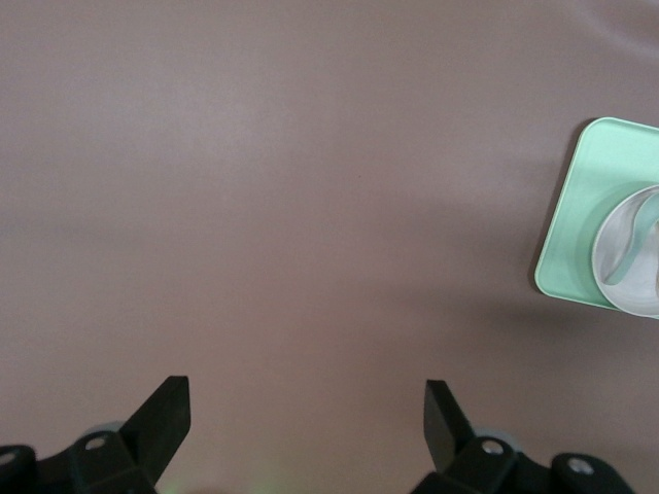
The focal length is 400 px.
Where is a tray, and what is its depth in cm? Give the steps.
Position in the image: (614, 164)
Edges: (572, 300), (631, 122)
Apparent size = √((631 - 572)² + (300 - 122)²) = 188 px
True size ≈ 26.8 cm
Depth = focal length · true size / apparent size = 400 · 26.8 / 188 = 57.0 cm
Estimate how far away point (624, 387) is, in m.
0.642
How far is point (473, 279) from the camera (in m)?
0.608
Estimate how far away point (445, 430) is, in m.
0.122
